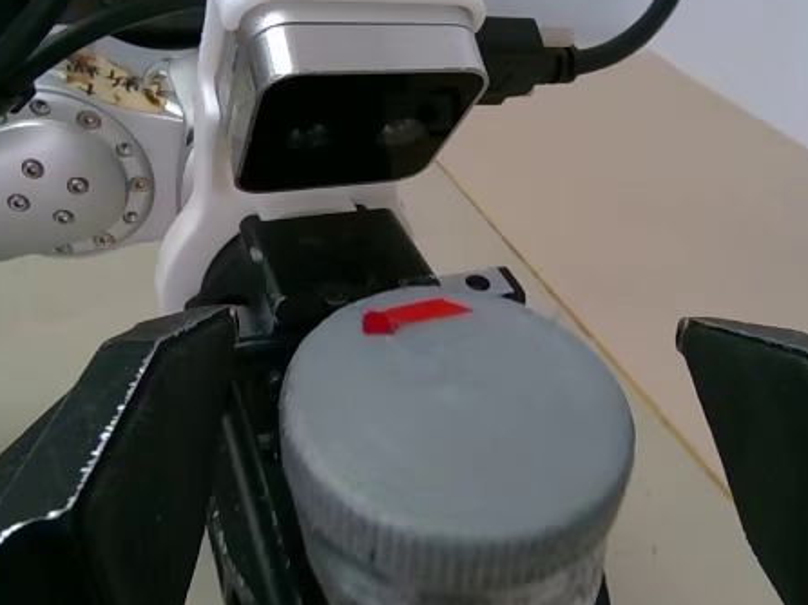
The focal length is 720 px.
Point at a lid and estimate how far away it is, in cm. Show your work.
Pixel: (455, 417)
Edges: (283, 439), (633, 439)
Size in pixels = 633 - 283 = 350 px
Real size: about 4.6 cm
Depth = focal length * real size / size in pixels = 720 * 4.6 / 350 = 9.5 cm
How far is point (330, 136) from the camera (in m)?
0.129
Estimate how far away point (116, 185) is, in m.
0.211
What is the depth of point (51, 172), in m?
0.200
